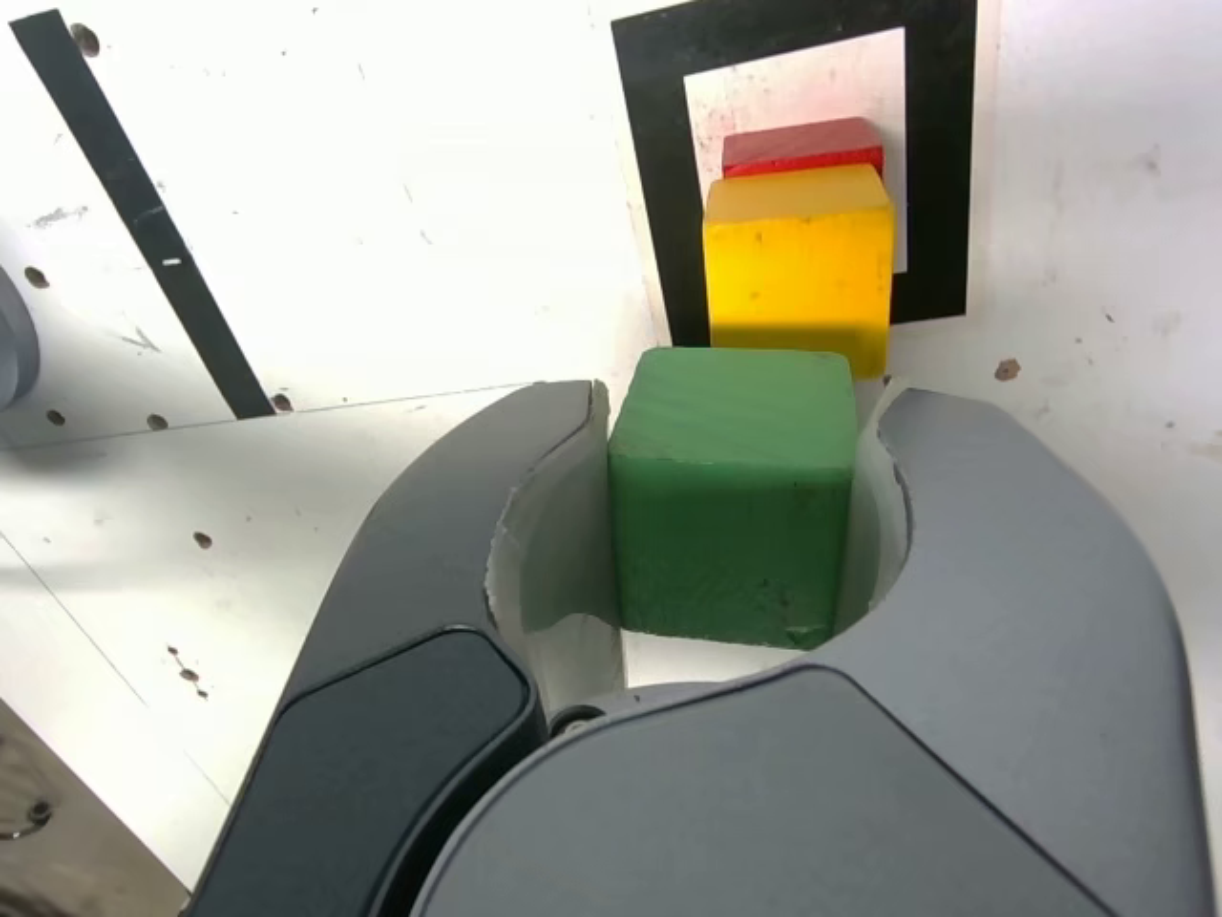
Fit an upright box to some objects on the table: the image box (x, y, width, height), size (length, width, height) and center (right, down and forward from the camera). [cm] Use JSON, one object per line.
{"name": "yellow block", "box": [703, 164, 192, 212], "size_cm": [3.9, 3.9, 8.3], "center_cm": [4.7, -5.9, 19.8]}

